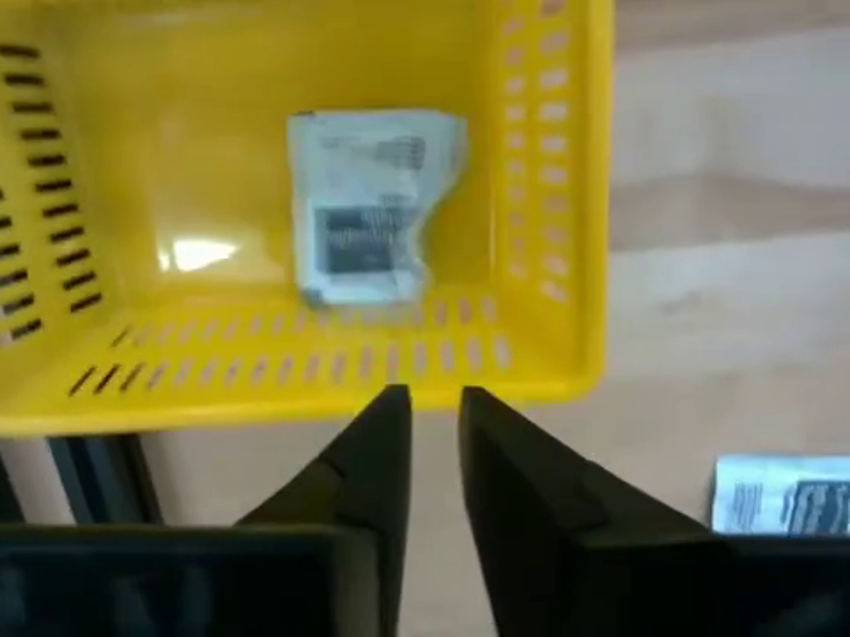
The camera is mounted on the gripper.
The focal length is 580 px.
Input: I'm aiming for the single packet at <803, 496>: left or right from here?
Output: right
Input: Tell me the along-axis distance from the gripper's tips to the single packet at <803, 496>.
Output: 7.5 cm
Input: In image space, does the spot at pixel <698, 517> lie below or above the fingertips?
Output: below
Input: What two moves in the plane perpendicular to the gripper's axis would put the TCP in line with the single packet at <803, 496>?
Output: 14.0 cm right / 7.3 cm down
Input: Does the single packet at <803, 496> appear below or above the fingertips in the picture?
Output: below
